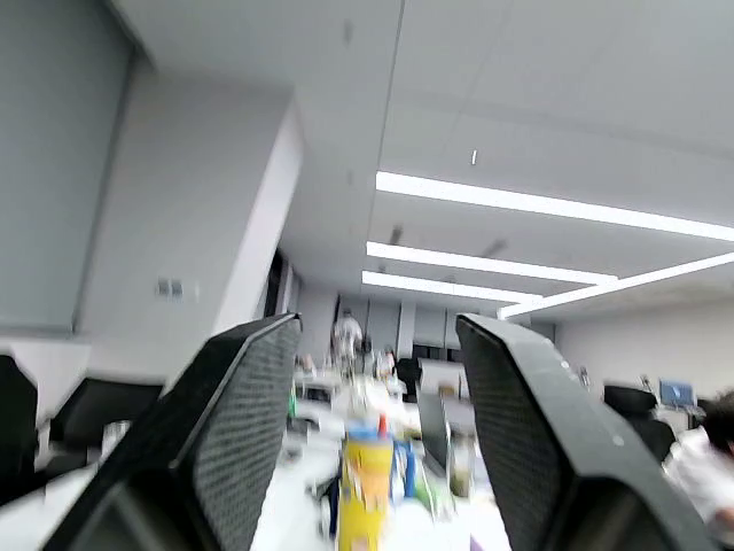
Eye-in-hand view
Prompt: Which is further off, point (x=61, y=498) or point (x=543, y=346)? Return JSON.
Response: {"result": "point (x=61, y=498)"}

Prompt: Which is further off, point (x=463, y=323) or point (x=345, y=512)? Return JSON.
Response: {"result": "point (x=345, y=512)"}

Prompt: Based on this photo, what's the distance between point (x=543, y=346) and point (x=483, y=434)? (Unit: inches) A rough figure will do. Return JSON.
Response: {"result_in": 1}

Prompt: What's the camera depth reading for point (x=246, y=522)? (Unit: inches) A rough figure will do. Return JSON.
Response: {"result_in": 3}

